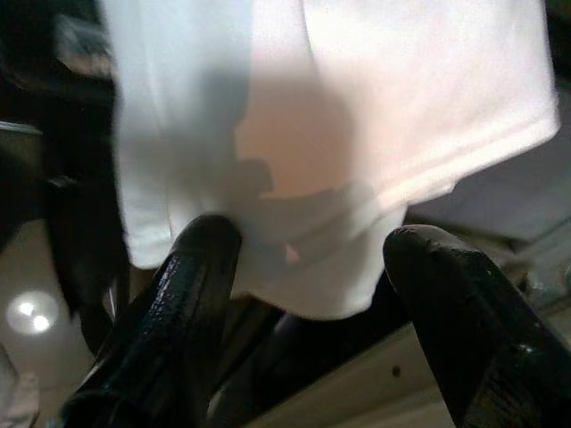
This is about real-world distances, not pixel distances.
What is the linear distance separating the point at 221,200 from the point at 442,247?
6.1 centimetres

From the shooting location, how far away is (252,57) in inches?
3.56

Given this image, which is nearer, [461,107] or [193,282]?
[193,282]

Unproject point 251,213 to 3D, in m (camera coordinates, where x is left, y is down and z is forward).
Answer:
(0.010, 0.001, 0.108)

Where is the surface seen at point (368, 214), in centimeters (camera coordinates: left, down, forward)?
(-2.7, 0.1, 11.5)

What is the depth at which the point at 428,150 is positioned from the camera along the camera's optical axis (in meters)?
0.12

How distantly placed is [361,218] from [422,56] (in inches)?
2.02

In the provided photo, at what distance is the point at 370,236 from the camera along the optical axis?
0.12 metres

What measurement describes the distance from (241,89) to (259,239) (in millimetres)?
44

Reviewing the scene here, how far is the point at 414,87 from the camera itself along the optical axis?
0.357 feet

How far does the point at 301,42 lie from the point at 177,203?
5.8 cm

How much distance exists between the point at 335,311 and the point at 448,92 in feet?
0.28

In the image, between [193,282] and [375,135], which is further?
[375,135]

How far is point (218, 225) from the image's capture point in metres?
0.09

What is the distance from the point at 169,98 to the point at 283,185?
3.9 cm

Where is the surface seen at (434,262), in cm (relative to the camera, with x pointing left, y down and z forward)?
(-3.3, 1.1, 7.7)

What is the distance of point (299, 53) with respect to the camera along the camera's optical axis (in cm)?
9.2

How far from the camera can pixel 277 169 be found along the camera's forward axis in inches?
4.08

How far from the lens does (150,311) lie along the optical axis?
0.06 metres

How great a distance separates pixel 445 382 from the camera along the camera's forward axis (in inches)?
2.78

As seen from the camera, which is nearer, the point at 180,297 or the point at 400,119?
the point at 180,297
